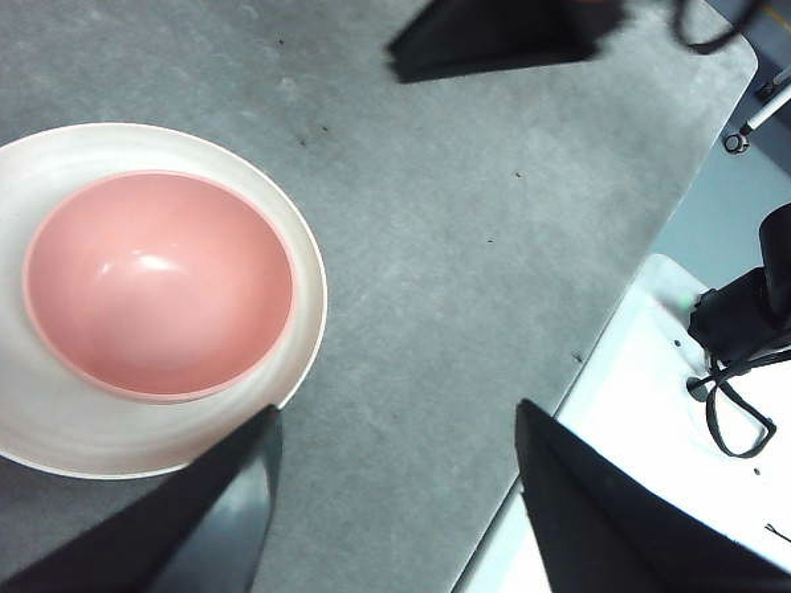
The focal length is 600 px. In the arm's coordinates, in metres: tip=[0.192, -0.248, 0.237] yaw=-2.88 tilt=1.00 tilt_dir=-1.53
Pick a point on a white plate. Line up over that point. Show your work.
White plate: pixel (36, 413)
Going straight down, the gripper lands at: (257, 576)
Gap right in the image ~ -0.105 m
Gap up in the image ~ 0.050 m
Image right, in the arm's axes = (cos(yaw), sin(yaw)) = (cos(-2.88), sin(-2.88)) = (-0.966, -0.259)
Image up, in the arm's axes = (-sin(yaw), cos(yaw)) = (0.259, -0.966)
Move = gap right * image right + gap up * image up = -0.105 * (-0.966, -0.259) + 0.050 * (0.259, -0.966) = (0.114, -0.021) m
Target = tip + move = (0.192, -0.248) + (0.114, -0.021) = (0.306, -0.269) m
Distance to move = sqrt(0.114**2 + (-0.021)**2) = 0.116 m
Already lined up (within 0.02 m)? 0.116 >= 0.02, so no
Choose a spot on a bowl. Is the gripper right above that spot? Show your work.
Bowl: pixel (159, 278)
Going straight down, the gripper lands at: (257, 576)
Gap right in the image ~ -0.076 m
Gap up in the image ~ 0.144 m
Image right, in the arm's axes = (cos(yaw), sin(yaw)) = (cos(-2.88), sin(-2.88)) = (-0.966, -0.259)
Image up, in the arm's axes = (-sin(yaw), cos(yaw)) = (0.259, -0.966)
Move = gap right * image right + gap up * image up = -0.076 * (-0.966, -0.259) + 0.144 * (0.259, -0.966) = (0.111, -0.119) m
Target = tip + move = (0.192, -0.248) + (0.111, -0.119) = (0.303, -0.367) m
Distance to move = sqrt(0.111**2 + (-0.119)**2) = 0.163 m
Lined up (within 0.02 m)? 0.163 >= 0.02, so no
